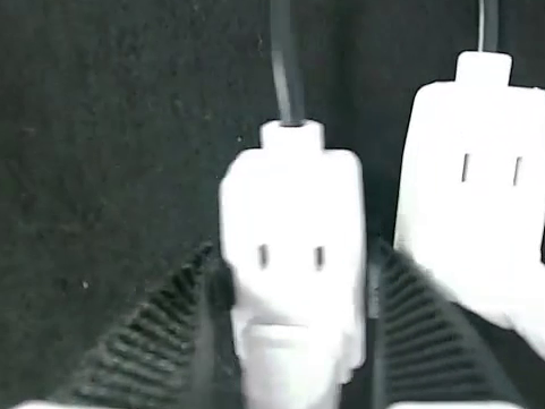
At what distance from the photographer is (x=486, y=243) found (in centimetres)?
11.0

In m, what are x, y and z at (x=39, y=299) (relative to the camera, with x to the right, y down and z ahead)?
(-0.057, 0.023, 0.130)

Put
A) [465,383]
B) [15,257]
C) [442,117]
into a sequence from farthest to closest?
[15,257]
[442,117]
[465,383]

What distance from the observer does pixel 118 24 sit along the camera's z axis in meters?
0.115

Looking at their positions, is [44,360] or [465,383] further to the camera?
[44,360]

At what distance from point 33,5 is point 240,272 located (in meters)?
0.075

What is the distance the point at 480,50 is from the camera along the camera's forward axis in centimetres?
11.6

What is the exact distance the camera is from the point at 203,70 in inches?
4.63

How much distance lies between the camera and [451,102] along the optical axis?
106 millimetres

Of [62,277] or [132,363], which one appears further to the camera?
[62,277]

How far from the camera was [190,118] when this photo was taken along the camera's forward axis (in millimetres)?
120

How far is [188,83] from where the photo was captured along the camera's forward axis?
118 millimetres

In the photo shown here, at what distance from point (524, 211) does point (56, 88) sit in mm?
107

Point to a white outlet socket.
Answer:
(291, 231)

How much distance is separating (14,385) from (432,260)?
0.108 meters

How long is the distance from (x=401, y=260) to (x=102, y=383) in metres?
0.067

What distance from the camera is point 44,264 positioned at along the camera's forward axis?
0.128m

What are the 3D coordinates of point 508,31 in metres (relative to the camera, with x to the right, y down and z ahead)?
(0.055, -0.041, 0.117)
